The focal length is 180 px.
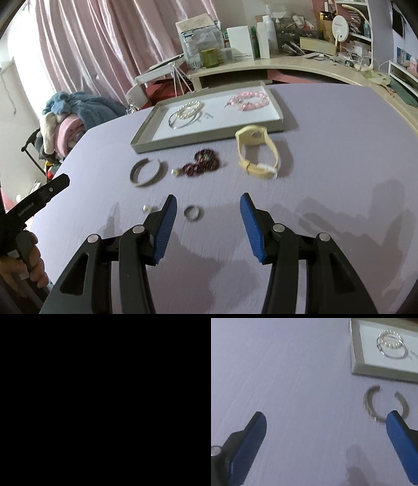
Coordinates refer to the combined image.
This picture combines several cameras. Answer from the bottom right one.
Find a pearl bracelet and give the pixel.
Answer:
(390, 340)

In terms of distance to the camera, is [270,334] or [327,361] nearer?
[327,361]

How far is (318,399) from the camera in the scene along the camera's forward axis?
255mm

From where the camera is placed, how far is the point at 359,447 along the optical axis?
21.4 cm

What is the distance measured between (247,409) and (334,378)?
0.140m

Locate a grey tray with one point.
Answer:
(357, 370)

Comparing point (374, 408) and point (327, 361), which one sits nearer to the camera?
point (374, 408)

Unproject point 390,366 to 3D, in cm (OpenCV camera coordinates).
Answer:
(14.2, -6.4, 31.4)

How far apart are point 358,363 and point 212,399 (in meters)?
0.228

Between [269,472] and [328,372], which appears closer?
[269,472]

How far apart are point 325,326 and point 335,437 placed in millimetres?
266

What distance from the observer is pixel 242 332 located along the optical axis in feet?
1.112

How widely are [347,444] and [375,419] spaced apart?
0.189ft

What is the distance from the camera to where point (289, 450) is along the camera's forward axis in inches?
8.07

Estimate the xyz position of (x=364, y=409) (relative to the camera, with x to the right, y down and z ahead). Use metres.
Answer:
(0.070, 0.012, 0.250)

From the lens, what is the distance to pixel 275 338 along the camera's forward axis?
33.6 cm

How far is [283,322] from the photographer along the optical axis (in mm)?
376

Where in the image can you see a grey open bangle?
(385,404)

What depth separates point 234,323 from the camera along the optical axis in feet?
1.183

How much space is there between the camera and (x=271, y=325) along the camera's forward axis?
1.190 ft
